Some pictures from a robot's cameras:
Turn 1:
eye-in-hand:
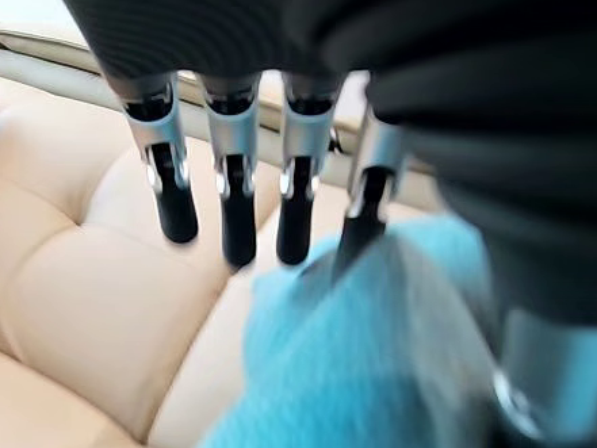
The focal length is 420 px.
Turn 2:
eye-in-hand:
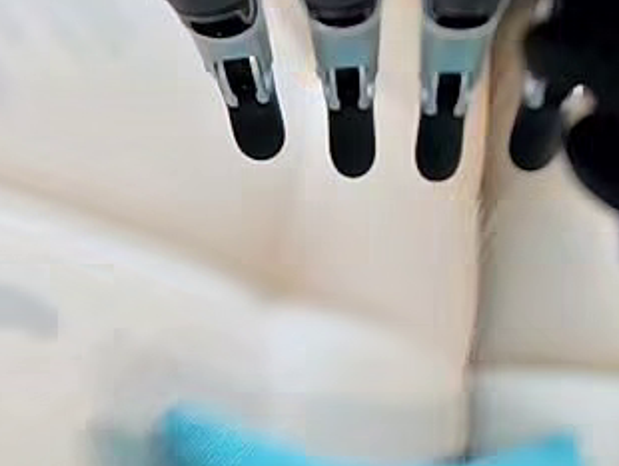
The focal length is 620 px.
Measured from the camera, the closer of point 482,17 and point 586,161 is point 586,161.
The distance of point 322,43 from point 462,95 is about 4 centimetres.
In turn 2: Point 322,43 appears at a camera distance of 16 centimetres.
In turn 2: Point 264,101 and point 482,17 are 6 centimetres apart.
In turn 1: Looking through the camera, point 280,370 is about 8 centimetres away.
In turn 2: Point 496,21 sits 14 centimetres from the camera.
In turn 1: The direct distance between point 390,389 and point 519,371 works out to 3 centimetres.
